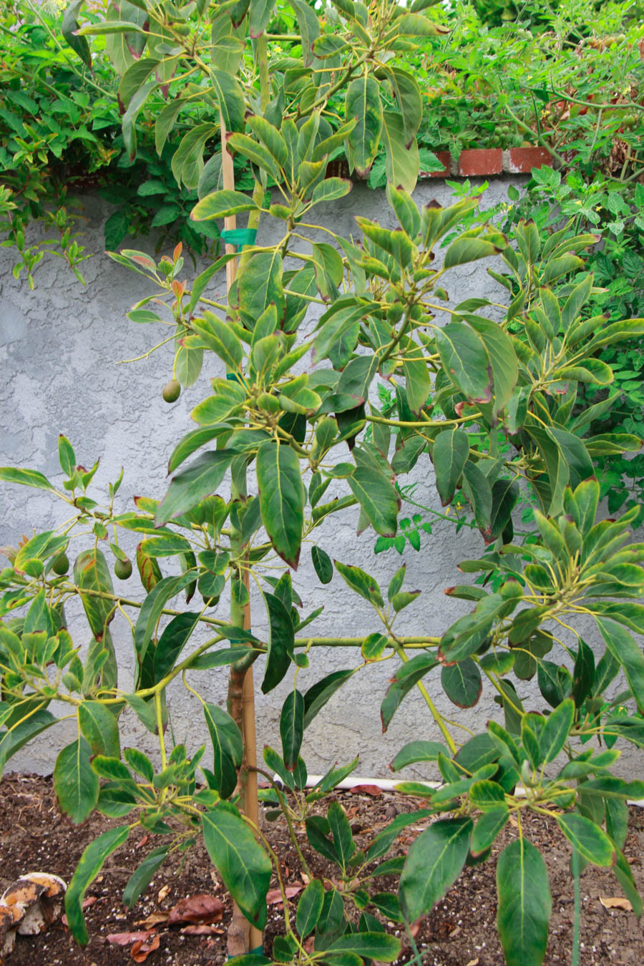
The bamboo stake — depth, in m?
1.66

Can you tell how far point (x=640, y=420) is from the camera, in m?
2.25

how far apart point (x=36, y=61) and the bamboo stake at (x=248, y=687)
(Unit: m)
1.68

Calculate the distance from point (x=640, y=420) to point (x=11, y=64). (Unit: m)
1.83

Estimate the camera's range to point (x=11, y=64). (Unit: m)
2.26

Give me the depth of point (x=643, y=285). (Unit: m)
2.21

